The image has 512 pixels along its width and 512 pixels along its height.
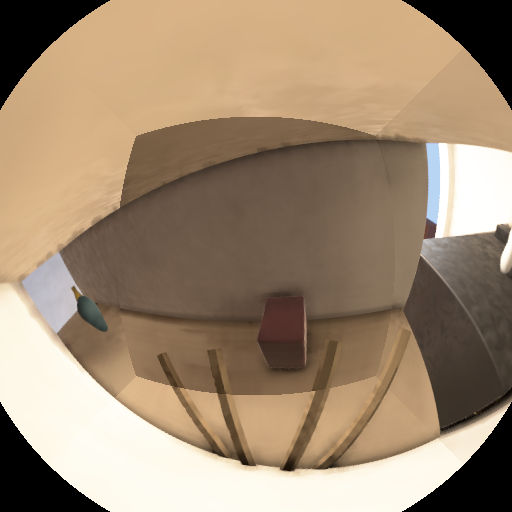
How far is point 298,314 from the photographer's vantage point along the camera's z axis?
0.38 meters

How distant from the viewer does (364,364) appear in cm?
32.8

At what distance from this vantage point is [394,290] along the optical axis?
0.40m

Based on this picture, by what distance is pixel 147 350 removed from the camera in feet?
1.69

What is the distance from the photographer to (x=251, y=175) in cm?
34.0

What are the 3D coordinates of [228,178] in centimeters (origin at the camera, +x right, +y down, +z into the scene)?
(-5.9, -16.6, 35.2)

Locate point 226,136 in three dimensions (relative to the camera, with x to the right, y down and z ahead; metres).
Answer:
(-0.024, -0.097, 0.121)

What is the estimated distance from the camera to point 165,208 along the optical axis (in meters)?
0.42

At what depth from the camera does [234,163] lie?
333 millimetres

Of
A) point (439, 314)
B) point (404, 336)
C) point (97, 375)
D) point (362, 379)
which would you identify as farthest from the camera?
point (97, 375)

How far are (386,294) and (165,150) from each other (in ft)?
1.90

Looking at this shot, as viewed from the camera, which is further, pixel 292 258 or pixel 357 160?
pixel 292 258

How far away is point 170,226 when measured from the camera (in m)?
0.44

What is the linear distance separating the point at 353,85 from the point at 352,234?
14.24 inches

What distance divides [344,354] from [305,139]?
1.600ft

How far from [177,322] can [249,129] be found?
0.71 m

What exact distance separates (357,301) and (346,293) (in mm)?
54

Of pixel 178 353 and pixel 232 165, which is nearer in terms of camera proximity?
pixel 232 165

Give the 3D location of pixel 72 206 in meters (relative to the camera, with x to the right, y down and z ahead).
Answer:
(-0.168, -0.045, 0.095)

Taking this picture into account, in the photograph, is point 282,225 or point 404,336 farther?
point 282,225

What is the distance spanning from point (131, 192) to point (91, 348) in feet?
2.87

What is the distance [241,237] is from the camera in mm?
418

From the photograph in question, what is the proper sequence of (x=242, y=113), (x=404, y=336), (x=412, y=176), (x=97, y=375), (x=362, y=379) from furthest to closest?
(x=97, y=375)
(x=362, y=379)
(x=412, y=176)
(x=404, y=336)
(x=242, y=113)
